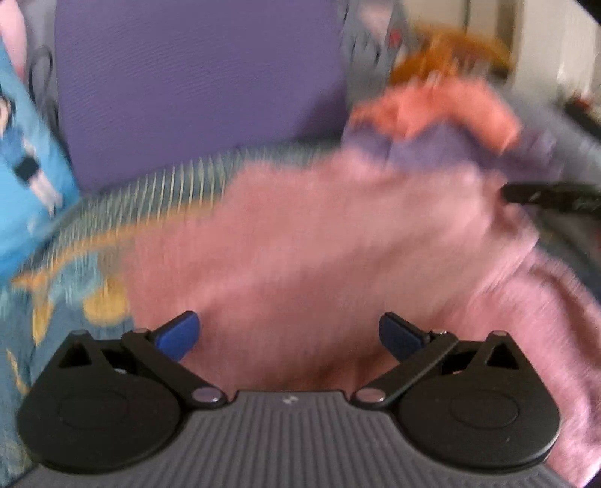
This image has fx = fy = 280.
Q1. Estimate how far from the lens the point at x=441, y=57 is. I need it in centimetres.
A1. 44

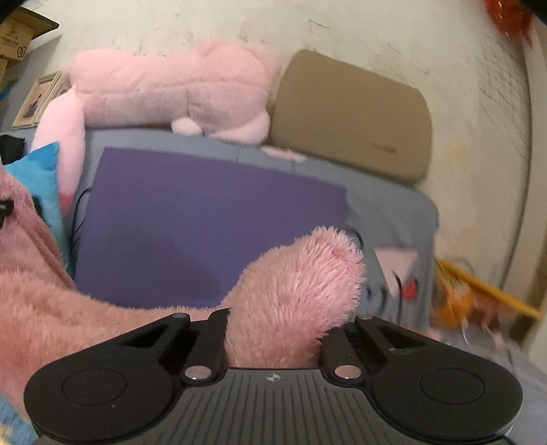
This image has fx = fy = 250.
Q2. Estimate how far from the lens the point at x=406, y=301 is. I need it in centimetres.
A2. 47

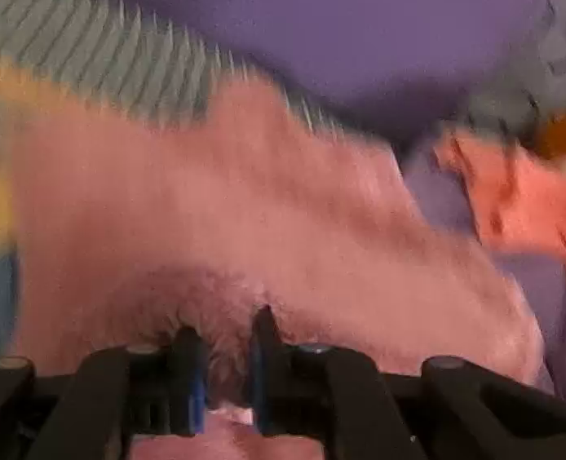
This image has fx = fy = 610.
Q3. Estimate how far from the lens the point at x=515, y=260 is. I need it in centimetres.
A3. 55

